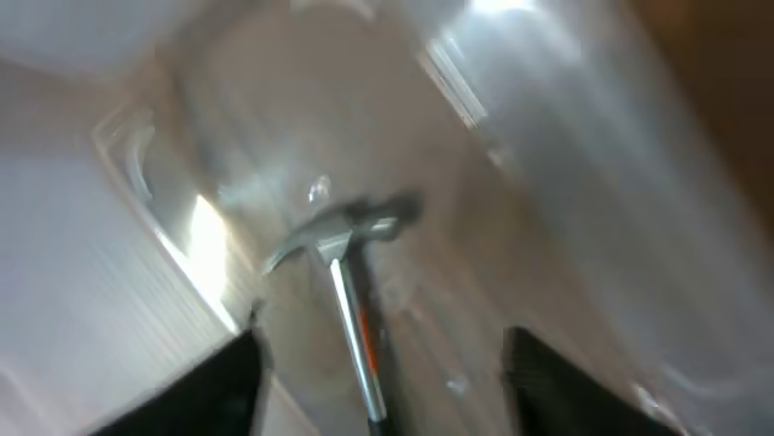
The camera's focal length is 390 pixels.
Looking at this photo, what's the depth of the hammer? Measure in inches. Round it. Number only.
7
